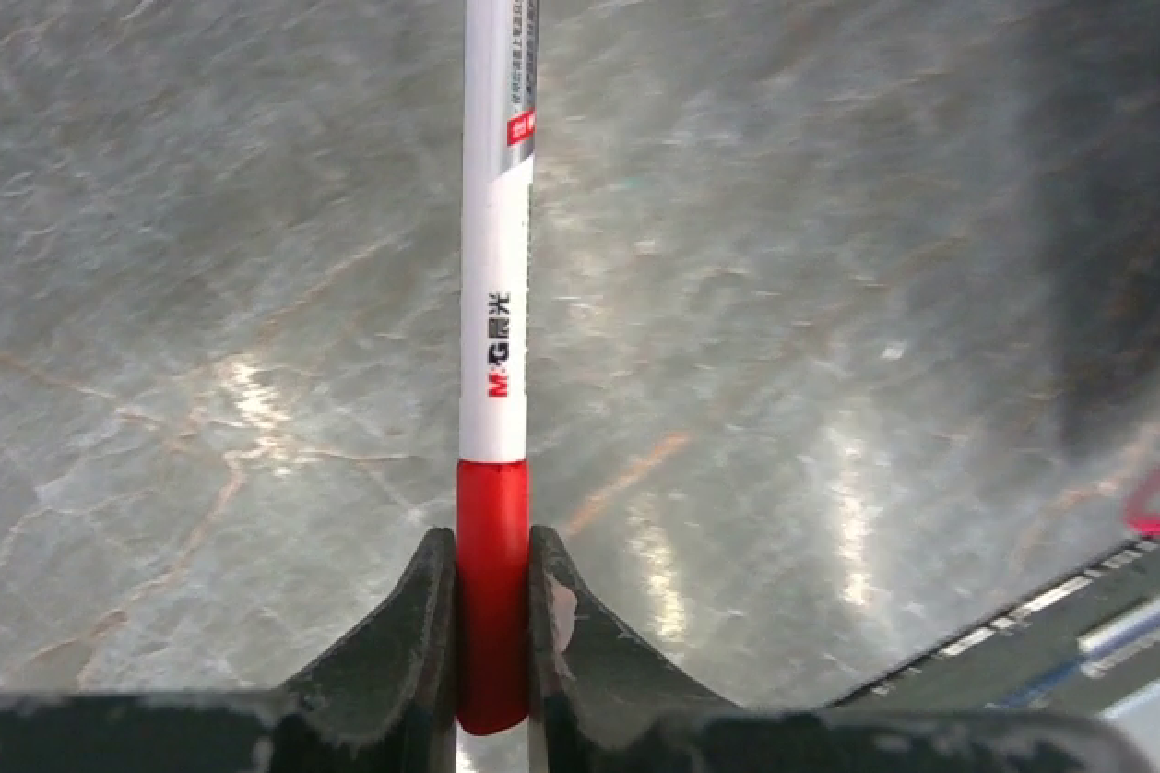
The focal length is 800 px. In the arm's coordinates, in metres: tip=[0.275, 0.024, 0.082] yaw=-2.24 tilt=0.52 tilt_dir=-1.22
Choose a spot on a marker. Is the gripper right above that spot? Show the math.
Marker: pixel (489, 401)
Going straight down, the gripper lands at: (413, 396)
Offset right in the image ≈ -0.006 m, after correcting for the viewing angle (in raw pixels, the point is right of the landing spot)
Offset up in the image ≈ 0.038 m
Image right, in the arm's axes = (cos(yaw), sin(yaw)) = (cos(-2.24), sin(-2.24)) = (-0.620, -0.784)
Image up, in the arm's axes = (-sin(yaw), cos(yaw)) = (0.784, -0.620)
Move = offset right × image right + offset up × image up = -0.006 × (-0.620, -0.784) + 0.038 × (0.784, -0.620) = (0.034, -0.019) m
New position = tip + move = (0.275, 0.024) + (0.034, -0.019) = (0.309, 0.005) m
Distance to move = √(0.034² + (-0.019)²) = 0.039 m
Lined up (within 0.02 m)? 0.039 ≥ 0.02, so no
